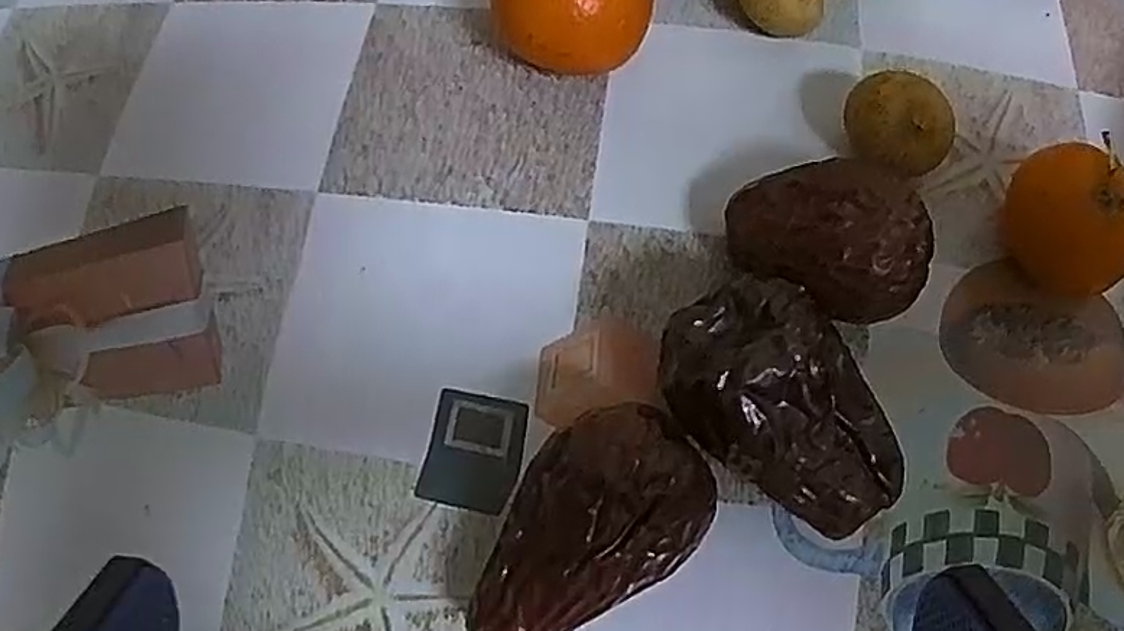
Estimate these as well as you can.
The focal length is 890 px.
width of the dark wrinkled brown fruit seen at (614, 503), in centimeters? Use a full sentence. The physical width of the dark wrinkled brown fruit seen at (614, 503) comes out to 3.0 cm.
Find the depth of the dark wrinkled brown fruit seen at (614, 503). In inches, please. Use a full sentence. The z-distance from the camera to the dark wrinkled brown fruit seen at (614, 503) is 6.0 in.
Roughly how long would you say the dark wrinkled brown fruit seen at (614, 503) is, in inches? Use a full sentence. Based on the photo, the length of the dark wrinkled brown fruit seen at (614, 503) is estimated at 2.0 in.
